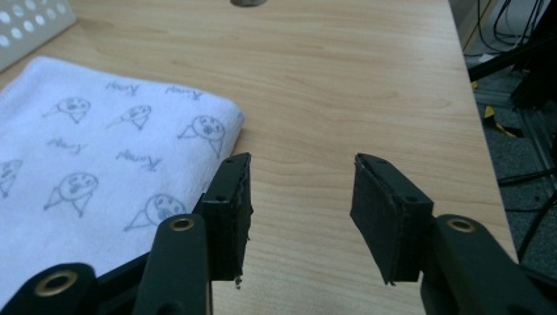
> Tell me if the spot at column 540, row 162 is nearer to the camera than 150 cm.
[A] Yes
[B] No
A
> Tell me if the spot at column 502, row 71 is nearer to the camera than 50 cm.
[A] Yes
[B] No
B
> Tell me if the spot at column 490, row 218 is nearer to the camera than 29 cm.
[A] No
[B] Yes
B
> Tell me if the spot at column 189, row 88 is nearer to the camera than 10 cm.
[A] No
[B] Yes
A
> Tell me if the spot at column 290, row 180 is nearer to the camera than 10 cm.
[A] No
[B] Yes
A
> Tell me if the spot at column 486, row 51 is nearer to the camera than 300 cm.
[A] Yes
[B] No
A
